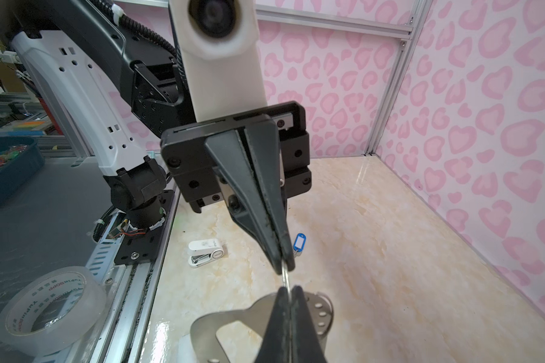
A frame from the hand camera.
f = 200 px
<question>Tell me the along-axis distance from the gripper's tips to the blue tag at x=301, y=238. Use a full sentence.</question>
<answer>Along where the gripper points, the separation between its tips and the blue tag at x=301, y=238 is 30.5cm.</answer>
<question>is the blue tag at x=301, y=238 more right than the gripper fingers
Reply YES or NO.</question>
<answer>YES</answer>
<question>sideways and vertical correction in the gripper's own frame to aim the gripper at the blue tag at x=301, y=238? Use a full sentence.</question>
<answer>The alignment correction needed for the blue tag at x=301, y=238 in the gripper's own frame is 3.4cm right and 23.5cm down.</answer>
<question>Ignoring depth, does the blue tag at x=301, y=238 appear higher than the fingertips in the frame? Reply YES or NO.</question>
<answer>YES.</answer>
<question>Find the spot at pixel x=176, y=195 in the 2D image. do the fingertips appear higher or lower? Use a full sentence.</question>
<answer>In the 2D image, the fingertips appear lower than the spot at pixel x=176, y=195.</answer>
